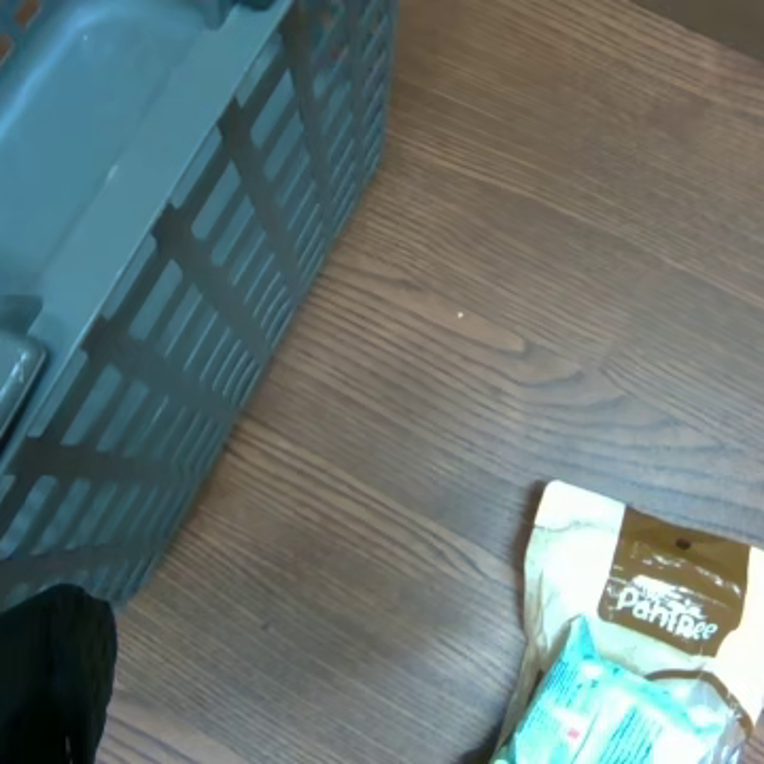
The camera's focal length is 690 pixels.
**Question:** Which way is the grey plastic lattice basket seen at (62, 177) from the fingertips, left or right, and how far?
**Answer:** left: 22.8 cm

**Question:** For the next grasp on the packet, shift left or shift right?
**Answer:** right

